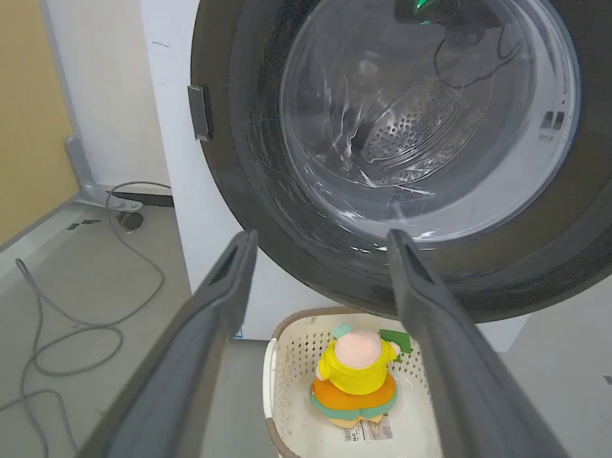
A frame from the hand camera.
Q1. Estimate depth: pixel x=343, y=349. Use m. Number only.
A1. 0.513

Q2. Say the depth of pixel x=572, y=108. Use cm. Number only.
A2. 34.5

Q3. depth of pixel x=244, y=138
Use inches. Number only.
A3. 16.1

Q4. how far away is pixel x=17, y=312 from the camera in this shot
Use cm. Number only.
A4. 76.5

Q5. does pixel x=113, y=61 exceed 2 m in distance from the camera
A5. no

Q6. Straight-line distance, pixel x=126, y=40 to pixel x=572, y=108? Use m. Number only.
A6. 1.021

